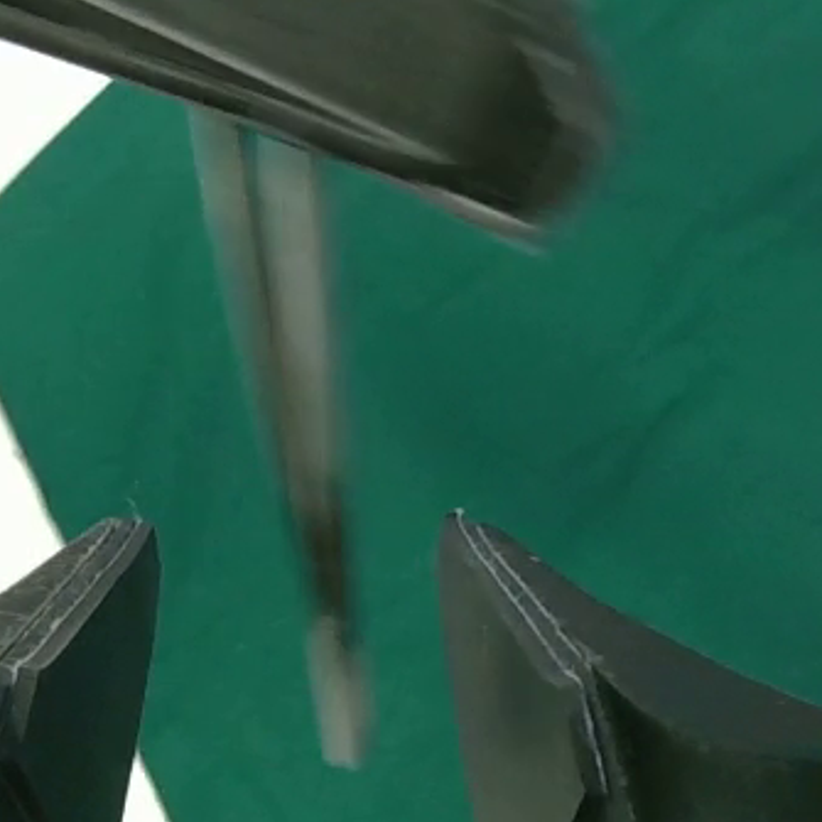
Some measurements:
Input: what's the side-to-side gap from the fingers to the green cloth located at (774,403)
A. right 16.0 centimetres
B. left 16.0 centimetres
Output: A.
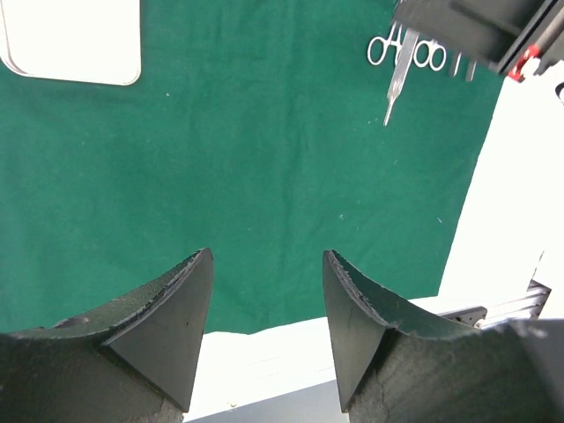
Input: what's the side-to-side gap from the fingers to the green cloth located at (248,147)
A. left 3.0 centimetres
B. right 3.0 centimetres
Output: A.
